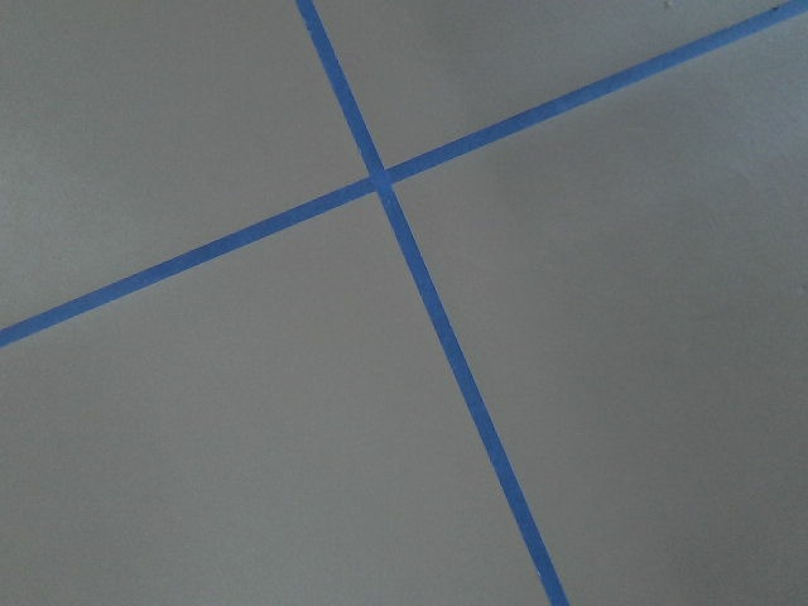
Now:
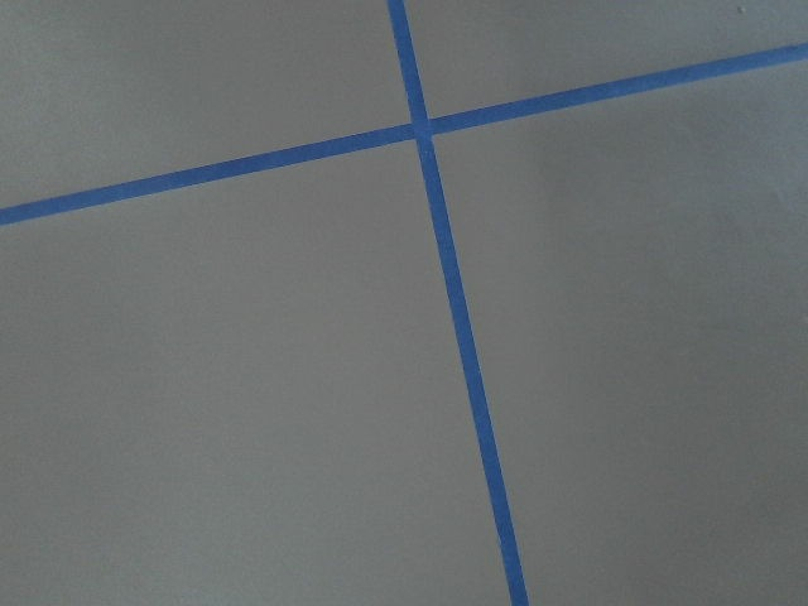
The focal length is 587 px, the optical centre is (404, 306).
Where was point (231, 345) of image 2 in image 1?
[233, 428]
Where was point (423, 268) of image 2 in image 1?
[408, 315]
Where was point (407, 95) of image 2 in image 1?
[360, 150]
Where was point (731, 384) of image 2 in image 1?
[739, 371]
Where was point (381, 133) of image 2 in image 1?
[342, 191]
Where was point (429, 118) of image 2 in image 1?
[386, 168]
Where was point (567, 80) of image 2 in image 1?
[513, 105]
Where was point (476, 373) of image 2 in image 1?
[481, 409]
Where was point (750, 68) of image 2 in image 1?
[690, 58]
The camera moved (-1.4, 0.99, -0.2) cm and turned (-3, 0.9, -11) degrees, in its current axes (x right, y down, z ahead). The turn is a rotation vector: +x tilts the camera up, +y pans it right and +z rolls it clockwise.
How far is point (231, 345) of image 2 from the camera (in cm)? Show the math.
Match in image 1: (233, 428)
Lens distortion: small
Corrected for the turn = (233, 428) rotated by (3, -0.9, 11) degrees = (207, 361)
Shift in x = 207 − 231 = -24 px
Pixels from centre = 207 − 404 = -197 px
Depth = (focal length × move right − pixels from centre × move ahead) / shift = (587 × (-1.4) − (-197) × (-0.2)) / (-24) = (-821.8 − 39.4) / (-24) = -861.2 / (-24) = 35.9 cm
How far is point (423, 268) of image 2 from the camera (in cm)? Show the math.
Match in image 1: (408, 315)
Lens distortion: small
Corrected for the turn = (408, 315) rotated by (3, -0.9, 11) degrees = (400, 284)
Shift in x = 400 − 423 = -23 px
Pixels from centre = 400 − 404 = -4 px
Depth = (focal length × move right − pixels from centre × move ahead) / shift = (587 × (-1.4) − (-4) × (-0.2)) / (-23) = (-821.8 − 0.8) / (-23) = -822.6 / (-23) = 35.8 cm
